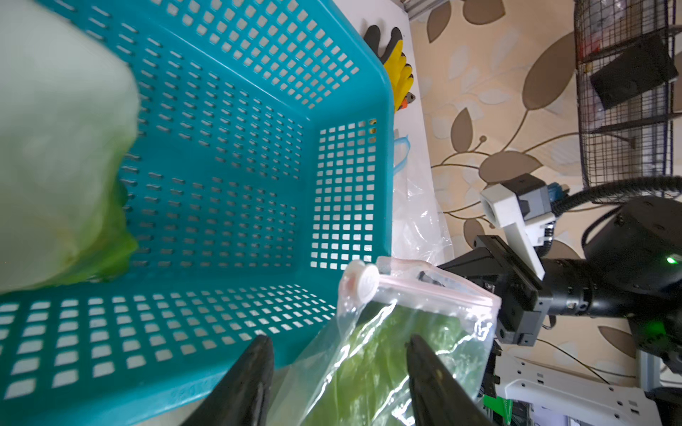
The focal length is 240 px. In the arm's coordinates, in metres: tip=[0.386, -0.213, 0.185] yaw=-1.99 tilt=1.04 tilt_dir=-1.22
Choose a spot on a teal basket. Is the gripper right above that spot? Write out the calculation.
Teal basket: at (256, 176)
Going straight down, the gripper lands at: (205, 307)
Offset right in the picture ≈ 0.056 m
Offset up in the picture ≈ 0.115 m
Picture right, in the arm's axes = (cos(yaw), sin(yaw)) = (cos(-1.99), sin(-1.99)) = (-0.407, -0.913)
Picture up, in the arm's axes = (-sin(yaw), cos(yaw)) = (0.913, -0.407)
Move = offset right · picture right + offset up · picture up = 0.056 · (-0.407, -0.913) + 0.115 · (0.913, -0.407) = (0.082, -0.098) m
Target = tip + move = (0.386, -0.213) + (0.082, -0.098) = (0.468, -0.311) m
Distance to move = √(0.082² + (-0.098)²) = 0.128 m
Lined up (within 0.02 m)? 0.128 ≥ 0.02, so no
